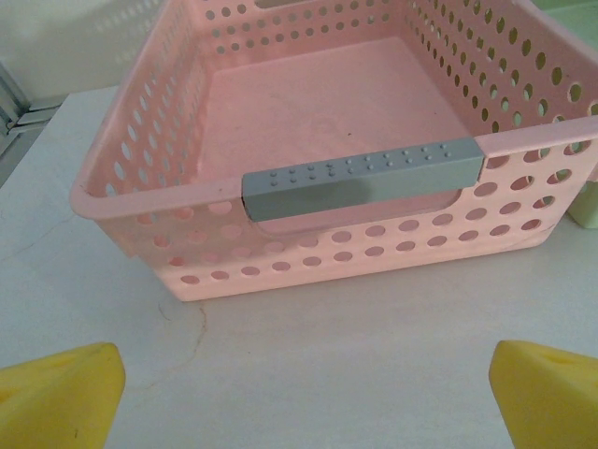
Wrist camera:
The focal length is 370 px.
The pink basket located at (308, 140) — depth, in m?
0.267 metres
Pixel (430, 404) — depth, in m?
0.146 metres
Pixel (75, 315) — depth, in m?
0.198 metres
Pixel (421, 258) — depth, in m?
0.178 metres
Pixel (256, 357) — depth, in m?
0.168 metres
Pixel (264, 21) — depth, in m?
0.341 metres
